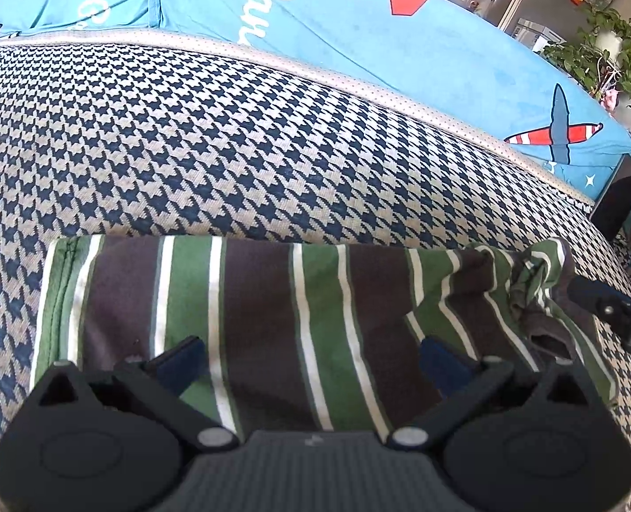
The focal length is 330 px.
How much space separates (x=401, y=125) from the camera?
35.3 cm

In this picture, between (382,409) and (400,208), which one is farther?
(400,208)

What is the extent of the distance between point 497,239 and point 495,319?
4.04 inches

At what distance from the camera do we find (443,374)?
107 millimetres

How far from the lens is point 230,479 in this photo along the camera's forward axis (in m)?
0.047

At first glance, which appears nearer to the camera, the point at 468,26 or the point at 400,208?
the point at 400,208

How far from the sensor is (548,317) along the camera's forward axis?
0.669ft

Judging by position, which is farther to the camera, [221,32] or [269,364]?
[221,32]

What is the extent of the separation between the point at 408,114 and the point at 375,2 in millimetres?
161

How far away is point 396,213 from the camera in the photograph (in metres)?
0.261

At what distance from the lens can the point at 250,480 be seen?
0.154 ft

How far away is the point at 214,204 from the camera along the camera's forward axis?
22.1 cm

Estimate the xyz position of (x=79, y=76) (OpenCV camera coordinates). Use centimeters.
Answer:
(-27.6, -21.3, 26.9)

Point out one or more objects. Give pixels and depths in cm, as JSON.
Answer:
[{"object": "houndstooth sofa seat", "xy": [216, 143], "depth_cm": 25.2}]

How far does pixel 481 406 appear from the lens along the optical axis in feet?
0.226

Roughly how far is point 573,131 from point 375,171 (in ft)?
1.284

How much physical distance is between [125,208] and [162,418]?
0.180 m

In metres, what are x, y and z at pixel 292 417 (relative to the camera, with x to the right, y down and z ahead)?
(-0.011, 0.076, 0.143)
